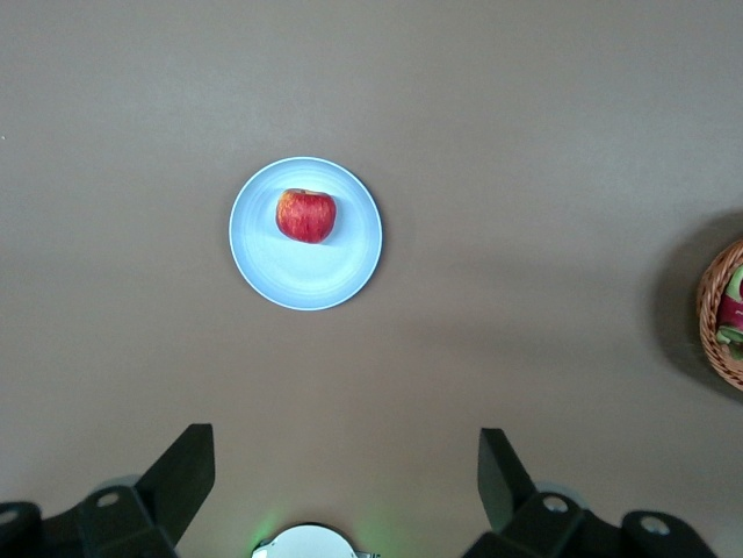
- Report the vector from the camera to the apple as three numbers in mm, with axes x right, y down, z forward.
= (-81, -84, 528)
